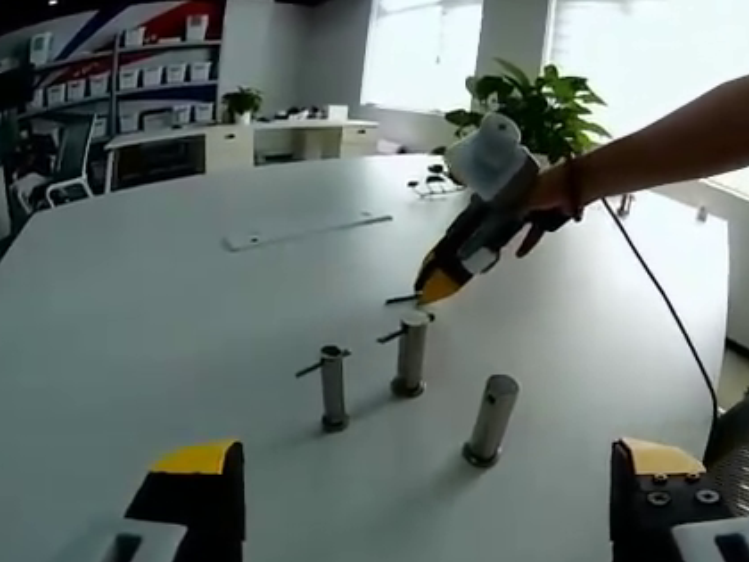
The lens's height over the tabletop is 20 centimetres.
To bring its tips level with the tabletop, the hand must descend 10 centimetres.
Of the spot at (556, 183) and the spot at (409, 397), the spot at (409, 397) is lower.
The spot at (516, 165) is 16 centimetres above the tabletop.
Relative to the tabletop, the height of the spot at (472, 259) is 7 centimetres.
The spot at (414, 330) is 6 centimetres above the tabletop.
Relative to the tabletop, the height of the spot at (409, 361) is 3 centimetres.
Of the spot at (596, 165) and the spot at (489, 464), the spot at (596, 165) is higher.
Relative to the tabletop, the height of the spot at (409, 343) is 5 centimetres.
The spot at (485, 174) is 15 centimetres above the tabletop.
